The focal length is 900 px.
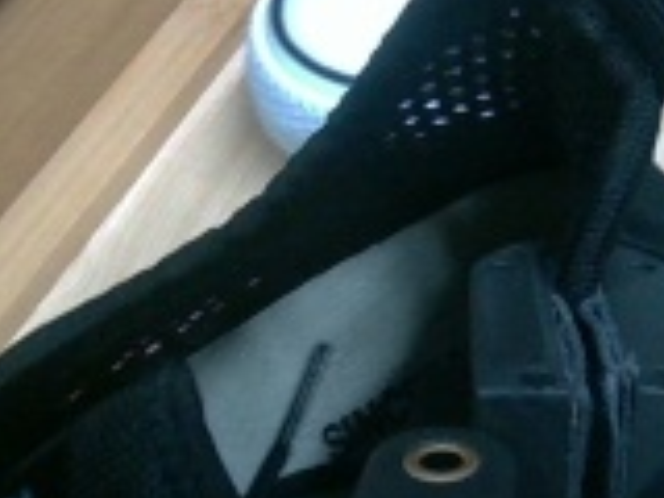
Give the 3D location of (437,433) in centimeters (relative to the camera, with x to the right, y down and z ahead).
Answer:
(0.9, 1.6, 7.7)

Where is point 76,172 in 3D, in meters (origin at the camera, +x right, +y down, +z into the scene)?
(-0.073, -0.022, 0.282)

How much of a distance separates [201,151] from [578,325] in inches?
8.13

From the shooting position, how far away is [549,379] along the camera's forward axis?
79 millimetres

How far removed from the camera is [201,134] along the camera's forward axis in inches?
11.26

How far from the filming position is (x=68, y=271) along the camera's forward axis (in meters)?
0.27

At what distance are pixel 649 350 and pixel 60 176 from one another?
22.9cm

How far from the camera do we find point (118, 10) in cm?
31.1

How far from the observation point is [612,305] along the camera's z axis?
92mm

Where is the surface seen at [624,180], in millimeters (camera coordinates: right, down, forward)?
(31, -7, 93)

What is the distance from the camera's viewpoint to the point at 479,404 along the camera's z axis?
0.08 m

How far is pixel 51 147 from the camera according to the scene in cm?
28.8

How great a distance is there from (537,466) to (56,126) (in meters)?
0.24

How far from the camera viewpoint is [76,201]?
277 mm

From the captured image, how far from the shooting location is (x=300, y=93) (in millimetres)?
235
